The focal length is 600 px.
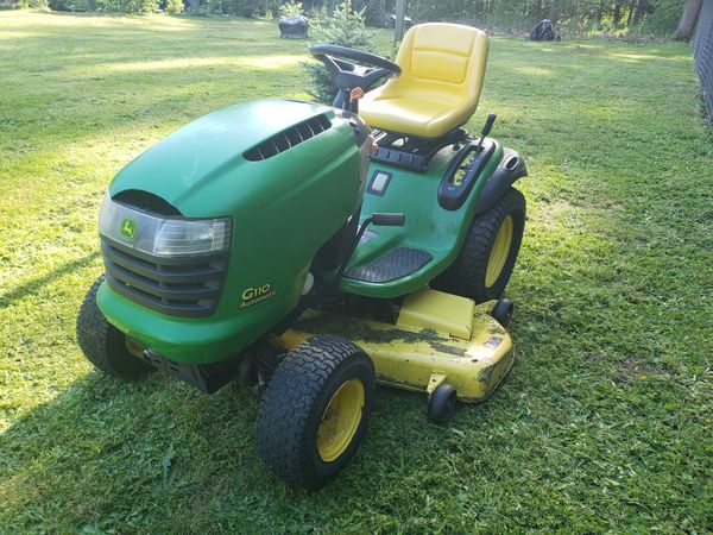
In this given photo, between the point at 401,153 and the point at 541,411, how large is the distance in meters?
1.34

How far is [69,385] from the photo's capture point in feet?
7.98

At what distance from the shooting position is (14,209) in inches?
161

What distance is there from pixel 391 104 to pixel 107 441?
1.98m

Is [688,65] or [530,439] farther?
[688,65]

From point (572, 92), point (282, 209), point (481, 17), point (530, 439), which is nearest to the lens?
point (282, 209)

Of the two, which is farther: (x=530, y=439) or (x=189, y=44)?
(x=189, y=44)

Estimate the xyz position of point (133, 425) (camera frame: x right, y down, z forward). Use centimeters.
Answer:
(-82, 58, 222)

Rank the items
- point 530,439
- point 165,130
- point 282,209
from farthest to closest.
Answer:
point 165,130 → point 530,439 → point 282,209

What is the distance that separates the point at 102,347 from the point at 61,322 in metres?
0.75

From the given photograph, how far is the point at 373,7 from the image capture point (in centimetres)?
2209

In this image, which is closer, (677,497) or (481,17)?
(677,497)

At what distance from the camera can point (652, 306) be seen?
3098 millimetres

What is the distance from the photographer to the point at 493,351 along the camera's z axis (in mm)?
2354

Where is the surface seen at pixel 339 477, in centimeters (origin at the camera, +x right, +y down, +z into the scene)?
(-6, 71, 203)

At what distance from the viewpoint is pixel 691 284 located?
10.8 ft

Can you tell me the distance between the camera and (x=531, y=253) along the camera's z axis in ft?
12.1

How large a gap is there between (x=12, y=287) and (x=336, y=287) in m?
1.92

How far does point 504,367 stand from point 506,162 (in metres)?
1.11

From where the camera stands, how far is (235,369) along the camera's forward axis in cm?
201

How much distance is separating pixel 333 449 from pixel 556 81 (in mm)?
9230

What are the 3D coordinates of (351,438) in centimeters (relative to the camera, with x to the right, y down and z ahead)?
(-2, 58, 205)

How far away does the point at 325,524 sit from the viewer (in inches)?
73.2
